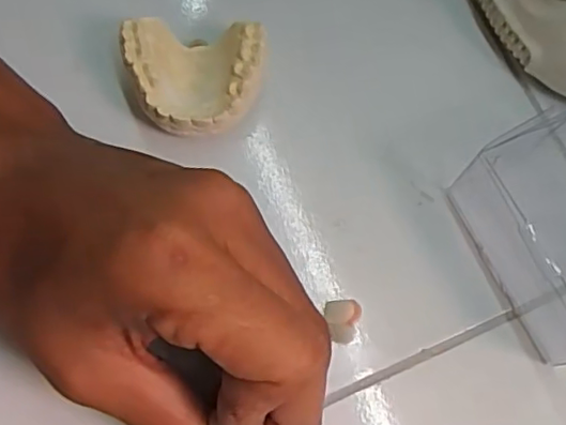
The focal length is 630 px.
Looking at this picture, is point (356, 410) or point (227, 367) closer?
point (227, 367)

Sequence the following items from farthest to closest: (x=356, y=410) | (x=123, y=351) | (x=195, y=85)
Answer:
(x=195, y=85) > (x=356, y=410) > (x=123, y=351)

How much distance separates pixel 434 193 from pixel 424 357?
0.224 ft

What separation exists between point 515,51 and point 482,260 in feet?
0.310

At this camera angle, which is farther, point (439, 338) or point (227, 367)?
point (439, 338)

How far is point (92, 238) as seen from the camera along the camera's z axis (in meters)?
0.170

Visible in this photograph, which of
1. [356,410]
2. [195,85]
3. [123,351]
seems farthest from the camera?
[195,85]

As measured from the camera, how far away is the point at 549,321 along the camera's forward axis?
25.1 centimetres

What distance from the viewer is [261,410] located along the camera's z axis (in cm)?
18.2

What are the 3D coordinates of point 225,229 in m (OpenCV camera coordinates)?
(-0.016, 0.005, 0.177)

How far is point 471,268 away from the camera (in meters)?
0.259

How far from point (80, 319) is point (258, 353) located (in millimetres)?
52

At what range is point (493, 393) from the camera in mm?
245

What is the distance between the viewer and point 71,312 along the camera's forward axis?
18.0 centimetres

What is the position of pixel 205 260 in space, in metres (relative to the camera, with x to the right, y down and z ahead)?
(-0.020, 0.013, 0.165)

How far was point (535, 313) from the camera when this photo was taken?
0.828 feet

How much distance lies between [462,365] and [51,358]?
0.151 m

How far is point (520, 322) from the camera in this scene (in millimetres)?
253

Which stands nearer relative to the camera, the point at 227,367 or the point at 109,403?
the point at 227,367

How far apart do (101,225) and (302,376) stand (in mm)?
68

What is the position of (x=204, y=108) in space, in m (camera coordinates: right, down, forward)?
(-0.031, -0.042, 0.256)

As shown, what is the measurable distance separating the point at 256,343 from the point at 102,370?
0.183 ft

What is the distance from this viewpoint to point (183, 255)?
162 millimetres
